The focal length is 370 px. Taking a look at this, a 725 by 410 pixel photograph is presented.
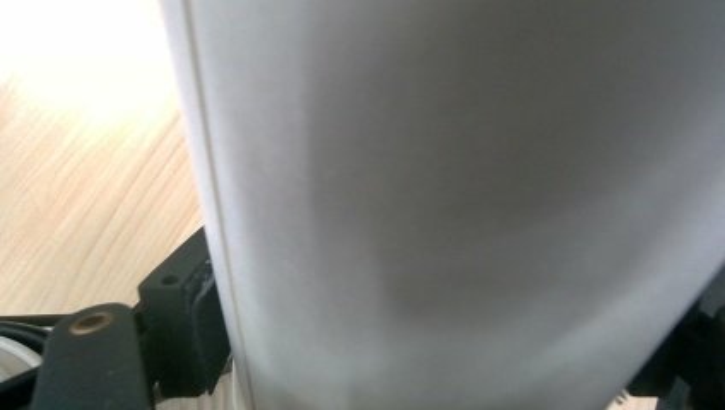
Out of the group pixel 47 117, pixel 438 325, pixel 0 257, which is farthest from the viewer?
pixel 47 117

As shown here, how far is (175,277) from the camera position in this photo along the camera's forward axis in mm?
69

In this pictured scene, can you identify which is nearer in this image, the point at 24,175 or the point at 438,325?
the point at 438,325

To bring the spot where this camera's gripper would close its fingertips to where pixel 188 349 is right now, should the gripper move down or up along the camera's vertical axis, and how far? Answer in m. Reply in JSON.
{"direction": "down", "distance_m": 0.019}

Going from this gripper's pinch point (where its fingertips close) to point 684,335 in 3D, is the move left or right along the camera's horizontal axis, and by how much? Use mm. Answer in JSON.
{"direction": "right", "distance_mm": 45}

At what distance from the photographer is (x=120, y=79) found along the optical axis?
0.949 feet

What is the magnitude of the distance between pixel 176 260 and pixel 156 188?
8.79 inches

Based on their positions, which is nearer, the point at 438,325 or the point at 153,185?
the point at 438,325

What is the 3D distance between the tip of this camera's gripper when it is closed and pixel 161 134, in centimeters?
23.7

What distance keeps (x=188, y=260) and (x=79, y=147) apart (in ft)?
0.89

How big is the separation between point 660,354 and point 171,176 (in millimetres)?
283

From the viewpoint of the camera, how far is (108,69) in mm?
292

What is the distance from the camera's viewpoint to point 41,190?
0.27 m

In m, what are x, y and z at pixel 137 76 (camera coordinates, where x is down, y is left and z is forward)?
(-0.102, 0.177, 0.290)

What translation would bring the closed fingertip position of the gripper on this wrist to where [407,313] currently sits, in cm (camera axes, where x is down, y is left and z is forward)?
(1.0, 0.2, -5.4)

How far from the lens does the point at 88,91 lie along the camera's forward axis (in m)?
0.29

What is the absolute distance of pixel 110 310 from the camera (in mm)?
63

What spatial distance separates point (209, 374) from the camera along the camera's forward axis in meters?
0.07

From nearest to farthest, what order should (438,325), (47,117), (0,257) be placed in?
1. (438,325)
2. (0,257)
3. (47,117)

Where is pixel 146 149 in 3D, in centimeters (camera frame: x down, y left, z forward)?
(-4.1, 16.1, 27.4)

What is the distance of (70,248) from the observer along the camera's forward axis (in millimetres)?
255

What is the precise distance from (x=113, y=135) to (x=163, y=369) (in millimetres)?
268

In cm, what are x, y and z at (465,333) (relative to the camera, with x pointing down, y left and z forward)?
(2.1, -1.7, 6.1)

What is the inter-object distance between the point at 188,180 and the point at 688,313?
27.5cm

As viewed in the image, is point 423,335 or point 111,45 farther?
point 111,45

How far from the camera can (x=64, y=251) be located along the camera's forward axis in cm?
25.4

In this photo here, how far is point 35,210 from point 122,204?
2.43 inches
